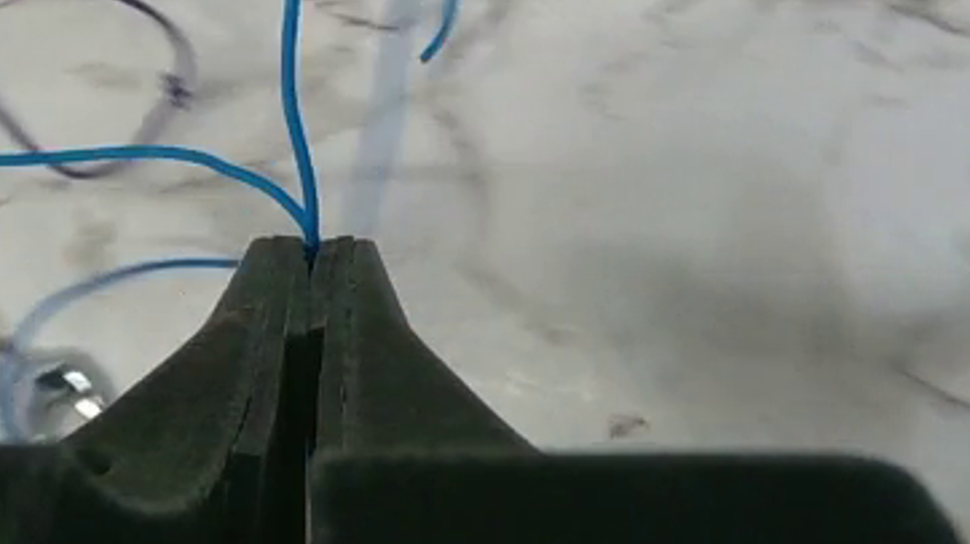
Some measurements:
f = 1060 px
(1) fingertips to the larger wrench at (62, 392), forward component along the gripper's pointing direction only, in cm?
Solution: 3.6 cm.
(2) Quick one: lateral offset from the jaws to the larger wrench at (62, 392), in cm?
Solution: 6.7 cm to the left.
